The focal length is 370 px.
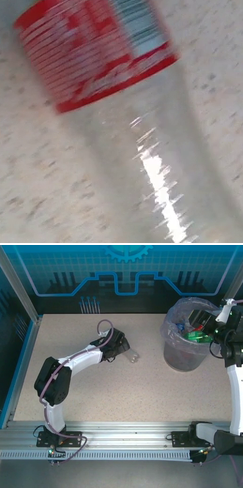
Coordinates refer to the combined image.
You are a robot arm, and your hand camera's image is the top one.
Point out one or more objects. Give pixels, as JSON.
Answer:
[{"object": "clear red-labelled plastic bottle", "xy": [96, 42]}]

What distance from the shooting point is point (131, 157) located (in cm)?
21.0

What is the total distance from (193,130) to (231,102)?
0.118 feet

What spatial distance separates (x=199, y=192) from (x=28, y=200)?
0.105 m

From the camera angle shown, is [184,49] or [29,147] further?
[184,49]

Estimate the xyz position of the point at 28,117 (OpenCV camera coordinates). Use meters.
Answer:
(-0.048, -0.002, 0.184)

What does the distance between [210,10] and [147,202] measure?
12.9cm

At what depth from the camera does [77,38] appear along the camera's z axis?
153 millimetres

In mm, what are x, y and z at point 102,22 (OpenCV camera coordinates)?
(-8, -42, 151)

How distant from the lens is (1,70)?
17.8cm

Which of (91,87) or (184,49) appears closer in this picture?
(91,87)

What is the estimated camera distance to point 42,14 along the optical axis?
0.154 metres

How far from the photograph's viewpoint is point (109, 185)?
0.203 m

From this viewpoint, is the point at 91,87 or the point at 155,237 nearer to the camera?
the point at 91,87

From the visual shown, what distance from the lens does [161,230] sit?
0.217m

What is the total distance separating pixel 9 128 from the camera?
0.587 ft

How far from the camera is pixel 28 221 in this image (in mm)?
182

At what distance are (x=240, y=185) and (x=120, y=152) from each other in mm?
88
